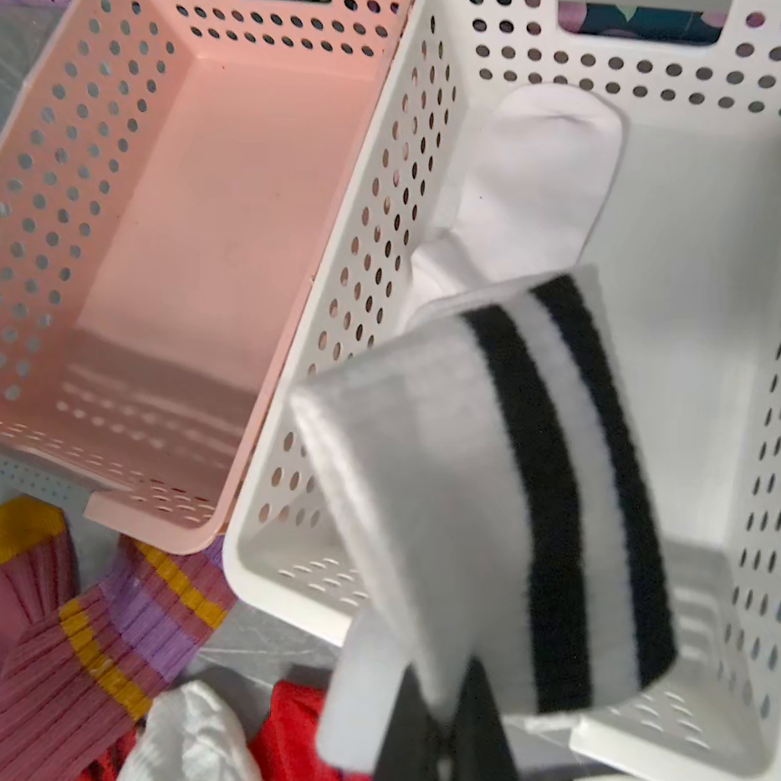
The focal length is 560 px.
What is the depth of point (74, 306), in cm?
35.9
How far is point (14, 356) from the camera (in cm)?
33.0
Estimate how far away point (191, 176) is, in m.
0.381
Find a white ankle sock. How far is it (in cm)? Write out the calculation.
Location: (545, 153)
Edges: (463, 190), (580, 253)
Apparent size = √((580 - 463)² + (253 - 190)²) = 133 px
Physical size ≈ 7.6 cm
Distance = focal length · physical size / apparent size = 560 · 7.6 / 133 = 32.0 cm
